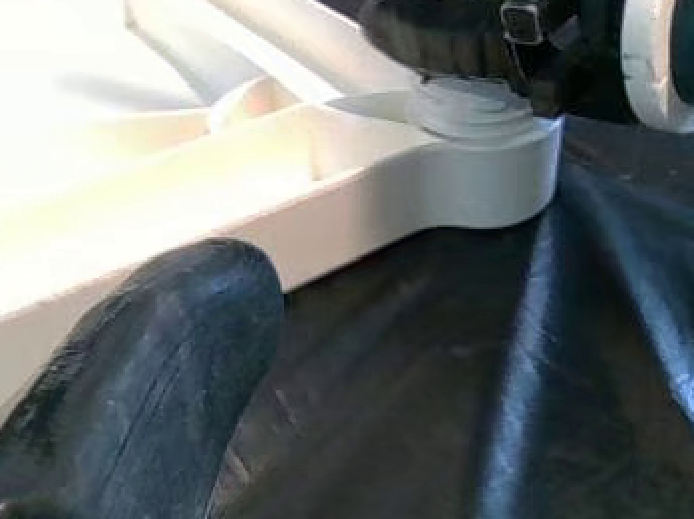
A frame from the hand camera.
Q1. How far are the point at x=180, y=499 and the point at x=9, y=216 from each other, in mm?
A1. approximately 164 millimeters

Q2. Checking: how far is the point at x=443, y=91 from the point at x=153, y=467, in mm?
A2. approximately 199 millimeters

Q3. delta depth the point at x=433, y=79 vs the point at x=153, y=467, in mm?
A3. approximately 183 millimeters

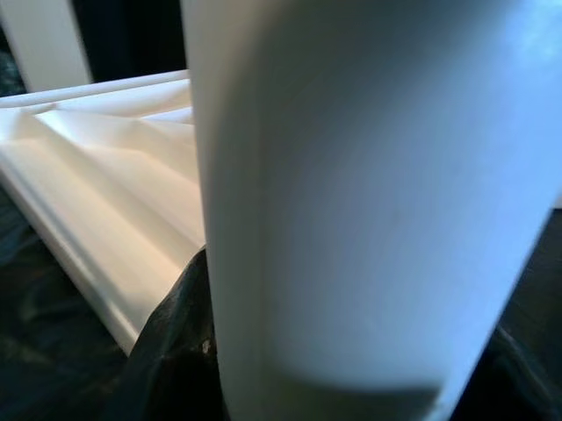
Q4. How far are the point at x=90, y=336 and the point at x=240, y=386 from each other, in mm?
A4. approximately 136 millimeters

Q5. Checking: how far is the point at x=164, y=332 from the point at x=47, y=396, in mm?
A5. approximately 122 millimeters

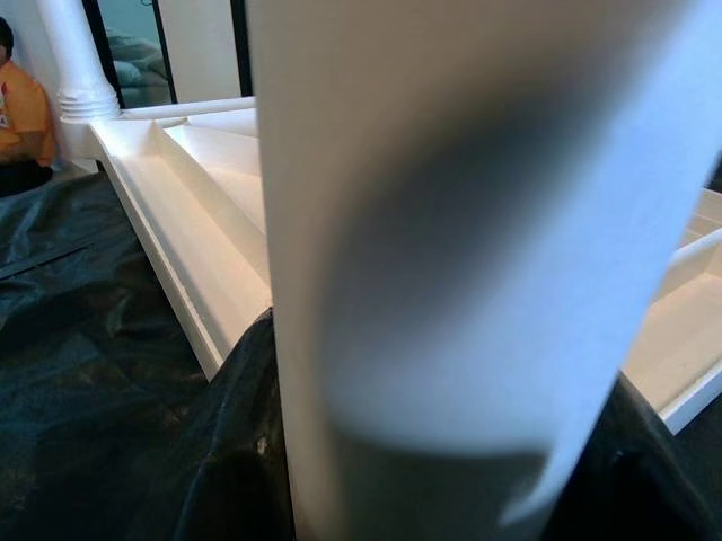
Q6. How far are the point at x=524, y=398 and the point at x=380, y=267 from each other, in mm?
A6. approximately 24 millimeters

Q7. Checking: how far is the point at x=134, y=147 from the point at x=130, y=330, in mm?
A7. approximately 240 millimeters

